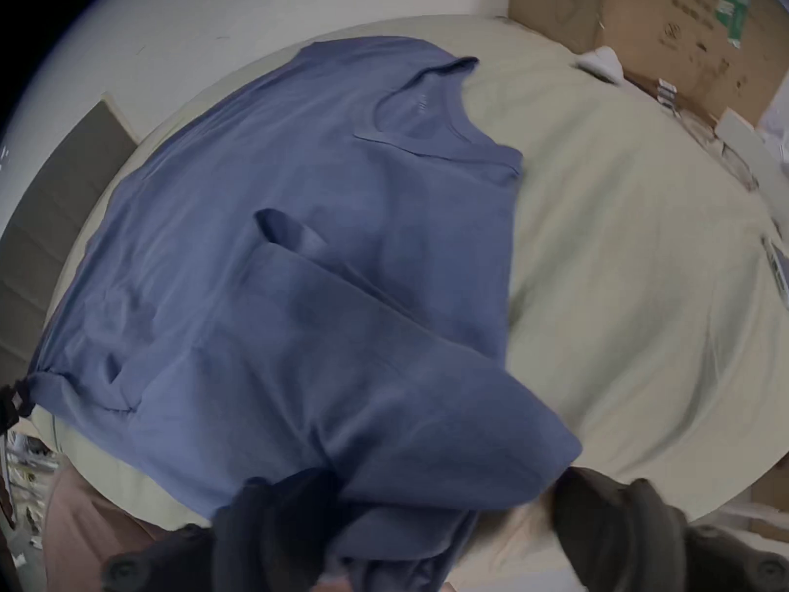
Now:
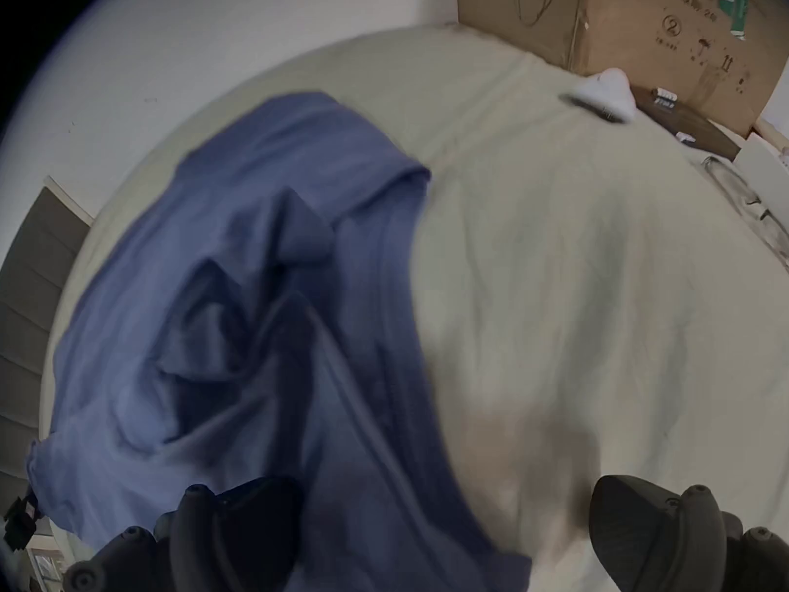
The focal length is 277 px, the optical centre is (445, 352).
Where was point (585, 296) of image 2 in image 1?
[562, 121]
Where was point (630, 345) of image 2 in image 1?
[589, 140]
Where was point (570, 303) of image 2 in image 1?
[553, 121]
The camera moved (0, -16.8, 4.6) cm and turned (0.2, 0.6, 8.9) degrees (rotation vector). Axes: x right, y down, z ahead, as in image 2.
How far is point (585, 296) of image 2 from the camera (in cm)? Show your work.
Match in image 1: (562, 121)
Lens distortion: too large to triangulate
Estimated depth ≈ 11.0 cm
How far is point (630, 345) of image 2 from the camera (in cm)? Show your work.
Match in image 1: (589, 140)
Lens distortion: too large to triangulate
Estimated depth ≈ 10.3 cm
